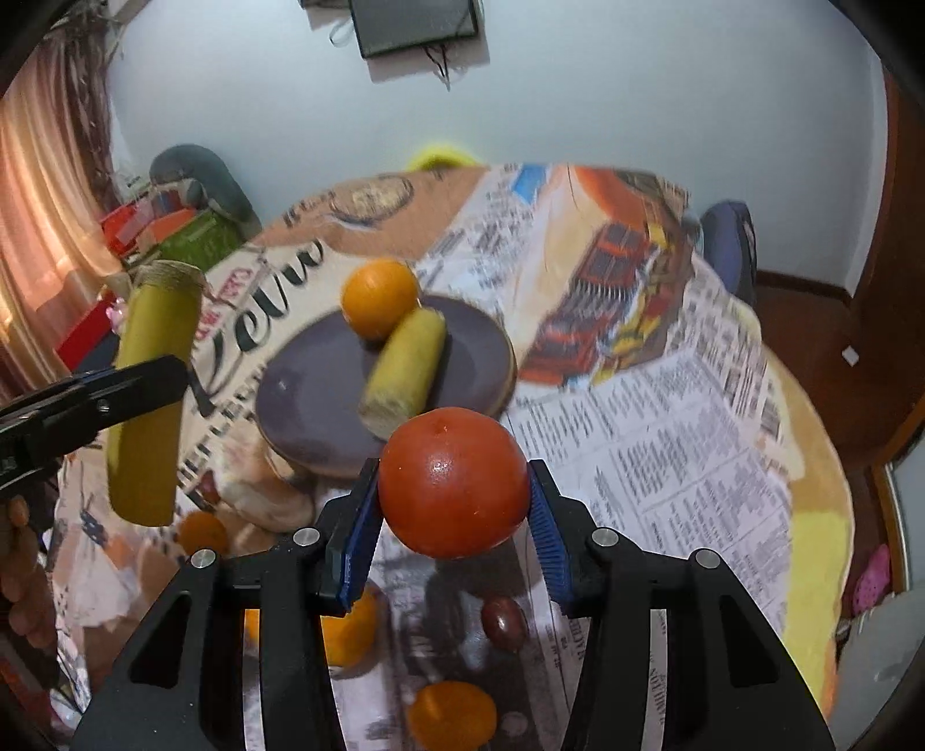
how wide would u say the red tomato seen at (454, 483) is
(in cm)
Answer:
It measures about 4.4 centimeters.
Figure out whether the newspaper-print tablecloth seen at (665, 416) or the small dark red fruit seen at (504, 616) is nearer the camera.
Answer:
Should be the small dark red fruit.
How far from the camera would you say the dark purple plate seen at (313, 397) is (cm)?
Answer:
25.8 centimeters or so.
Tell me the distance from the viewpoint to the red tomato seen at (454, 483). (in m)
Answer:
That's 0.091 meters.
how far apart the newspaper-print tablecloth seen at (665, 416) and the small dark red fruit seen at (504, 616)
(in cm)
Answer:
15.3 centimeters
